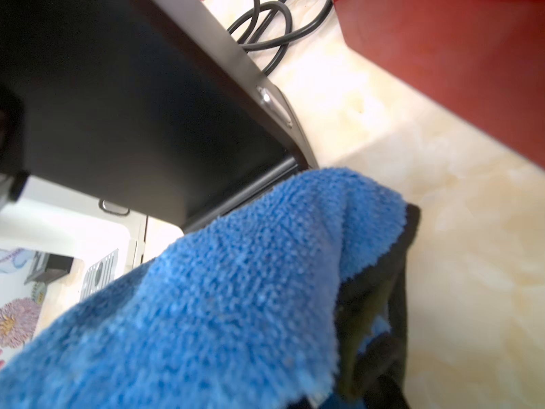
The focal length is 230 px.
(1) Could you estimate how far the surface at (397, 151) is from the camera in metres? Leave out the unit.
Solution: 0.132
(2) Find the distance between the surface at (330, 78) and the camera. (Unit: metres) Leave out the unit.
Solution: 0.176
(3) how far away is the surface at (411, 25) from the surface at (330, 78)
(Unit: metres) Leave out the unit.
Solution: 0.080
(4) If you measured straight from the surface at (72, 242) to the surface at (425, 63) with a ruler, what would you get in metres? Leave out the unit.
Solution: 0.367
